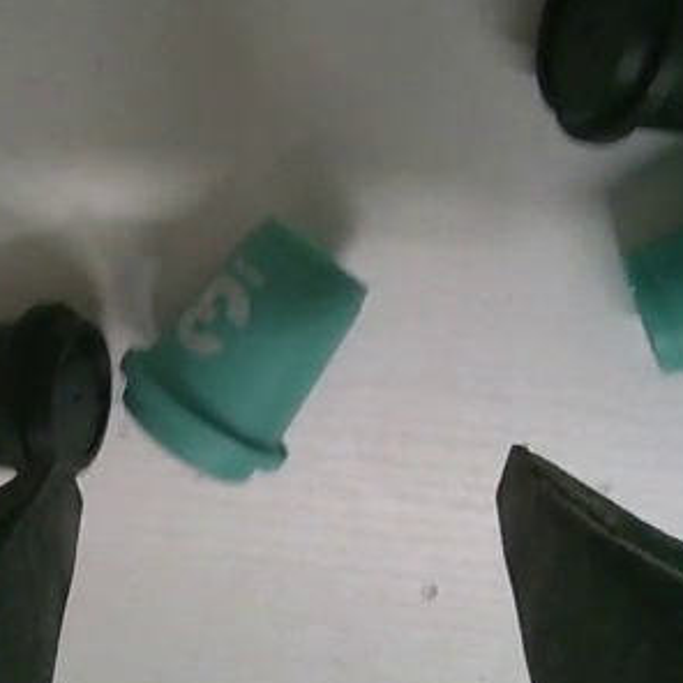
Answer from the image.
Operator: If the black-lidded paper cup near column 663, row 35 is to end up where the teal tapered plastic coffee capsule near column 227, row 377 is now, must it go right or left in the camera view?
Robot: left
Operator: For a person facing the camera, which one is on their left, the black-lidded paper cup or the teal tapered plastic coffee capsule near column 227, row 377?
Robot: the black-lidded paper cup
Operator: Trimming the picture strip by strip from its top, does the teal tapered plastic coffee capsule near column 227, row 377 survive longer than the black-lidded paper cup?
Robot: yes
